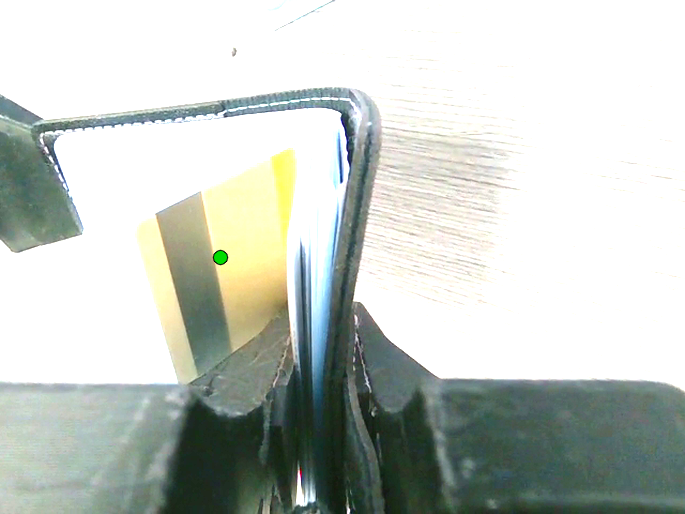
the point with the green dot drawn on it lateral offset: Left by 1 inch
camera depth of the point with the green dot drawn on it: 5 inches
